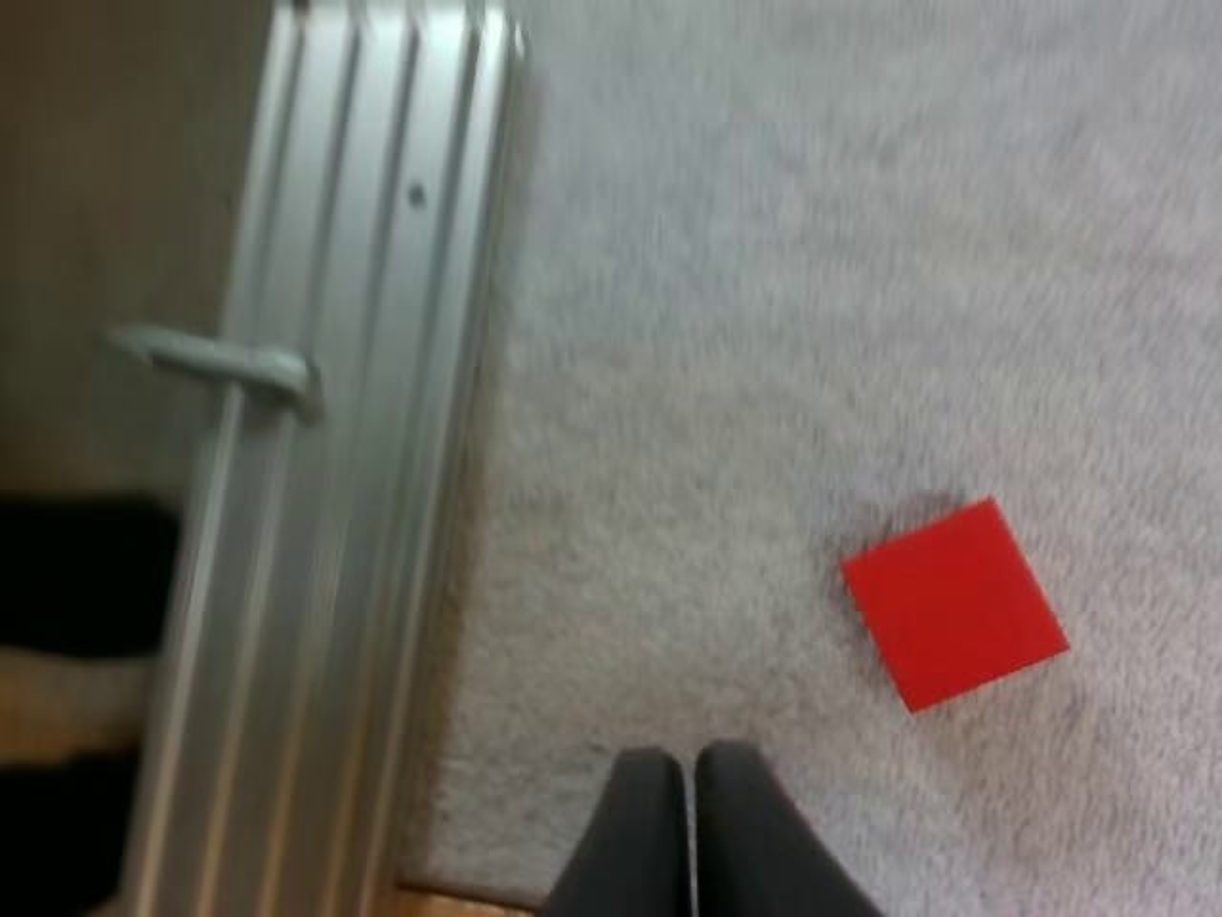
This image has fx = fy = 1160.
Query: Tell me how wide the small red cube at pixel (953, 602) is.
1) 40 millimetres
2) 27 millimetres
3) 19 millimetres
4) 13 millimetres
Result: 1) 40 millimetres
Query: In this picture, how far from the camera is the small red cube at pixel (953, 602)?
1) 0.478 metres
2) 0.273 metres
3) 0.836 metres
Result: 2) 0.273 metres
